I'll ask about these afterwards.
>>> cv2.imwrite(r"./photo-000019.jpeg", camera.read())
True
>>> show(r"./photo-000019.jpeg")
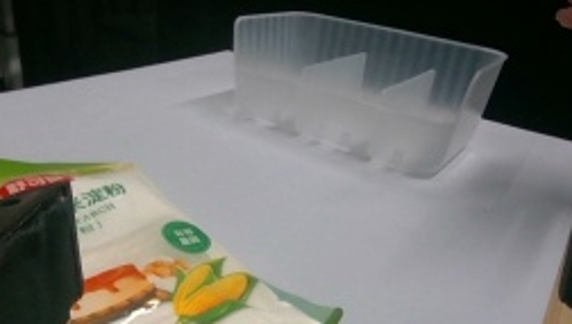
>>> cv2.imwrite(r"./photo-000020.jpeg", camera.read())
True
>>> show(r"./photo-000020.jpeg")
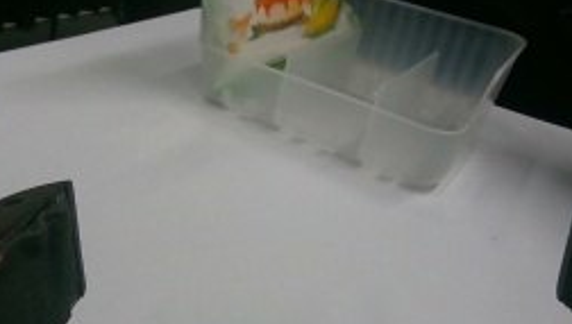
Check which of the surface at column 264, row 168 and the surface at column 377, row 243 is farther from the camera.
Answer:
That would be the surface at column 264, row 168.
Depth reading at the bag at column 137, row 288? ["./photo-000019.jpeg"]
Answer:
I'd say 8.0 in.
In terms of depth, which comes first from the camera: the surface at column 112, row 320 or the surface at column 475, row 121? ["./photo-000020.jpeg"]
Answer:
The surface at column 112, row 320.
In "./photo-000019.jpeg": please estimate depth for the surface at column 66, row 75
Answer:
97.2 in from the camera.
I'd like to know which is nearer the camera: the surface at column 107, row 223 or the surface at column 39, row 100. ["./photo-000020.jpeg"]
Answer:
It's the surface at column 107, row 223.
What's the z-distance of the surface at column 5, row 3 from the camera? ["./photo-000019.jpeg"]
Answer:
The camera is 64.1 in from the surface at column 5, row 3.
